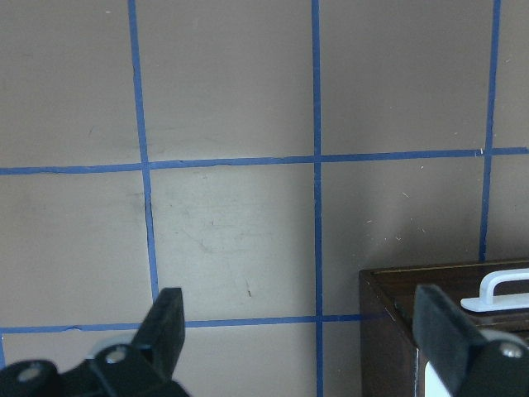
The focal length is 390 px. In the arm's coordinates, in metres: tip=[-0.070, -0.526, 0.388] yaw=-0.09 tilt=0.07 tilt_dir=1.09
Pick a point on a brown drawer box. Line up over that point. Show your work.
Brown drawer box: at (393, 363)
Where the gripper would land: (279, 185)
Offset right in the picture ~ 0.120 m
Offset up in the picture ~ -0.181 m
Picture right, in the arm's axes = (cos(yaw), sin(yaw)) = (cos(-0.09), sin(-0.09)) = (0.996, -0.090)
Picture up, in the arm's axes = (-sin(yaw), cos(yaw)) = (0.090, 0.996)
Move = offset right * picture right + offset up * picture up = 0.120 * (0.996, -0.090) + (-0.181) * (0.090, 0.996) = (0.103, -0.191) m
New position = tip + move = (-0.070, -0.526) + (0.103, -0.191) = (0.033, -0.717) m
Length of the move = sqrt(0.103**2 + (-0.191)**2) = 0.217 m
Lined up before the move (within 0.02 m)? 0.217 >= 0.02, so no
